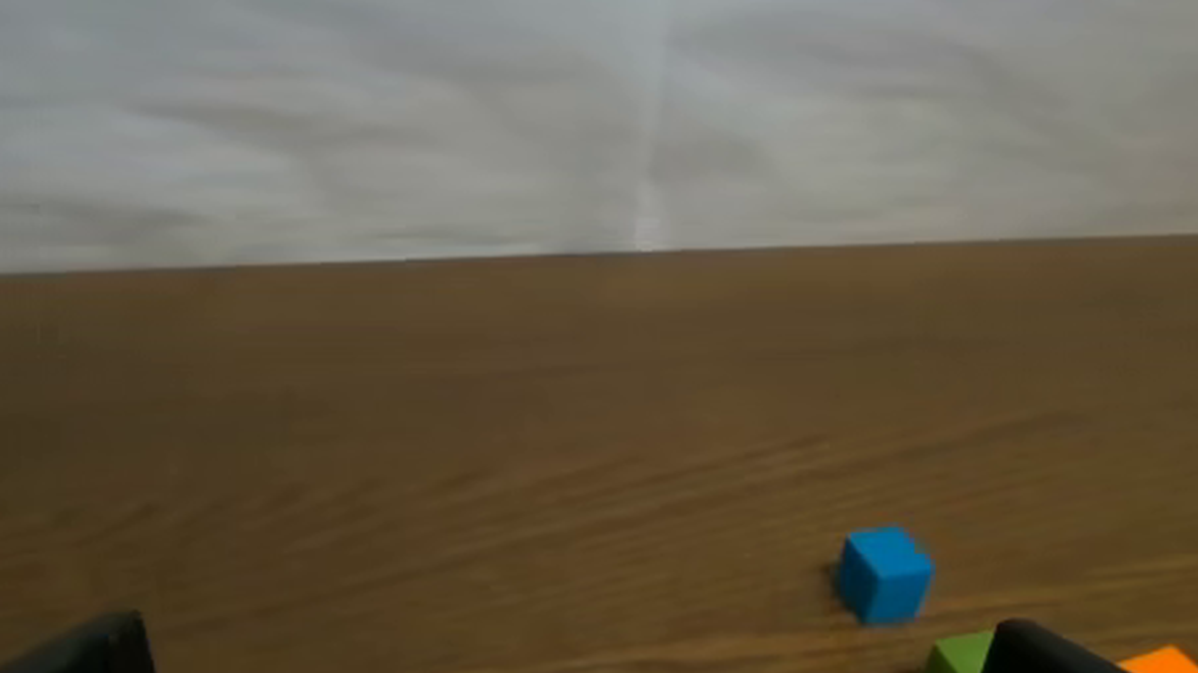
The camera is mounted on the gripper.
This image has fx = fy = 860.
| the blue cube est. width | 1.4 inches. |
